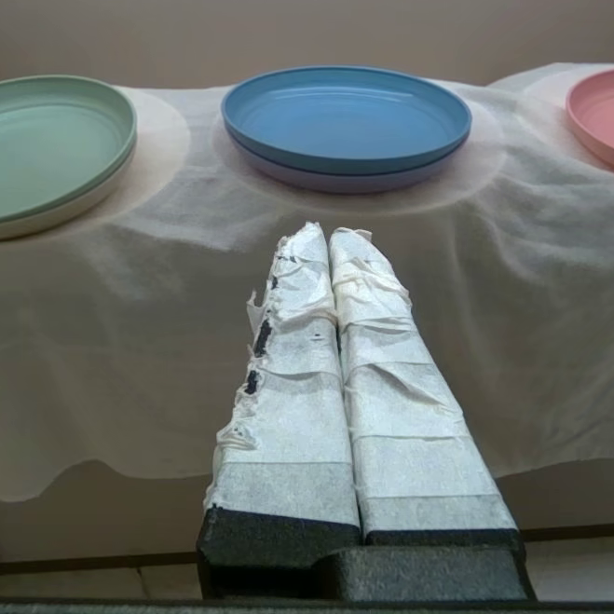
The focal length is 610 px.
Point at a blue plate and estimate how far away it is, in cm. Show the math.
Location: (347, 121)
Edges: (225, 121), (470, 121)
Size in pixels = 470 − 225 = 245 px
True size ≈ 19.4 cm
Depth = focal length × true size ÷ size in pixels = 610 × 19.4 ÷ 245 = 48.3 cm
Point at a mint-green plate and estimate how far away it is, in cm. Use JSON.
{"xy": [17, 144], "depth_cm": 48.2}
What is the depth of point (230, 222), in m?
0.428
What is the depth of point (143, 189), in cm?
44.3
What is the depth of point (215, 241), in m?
0.419
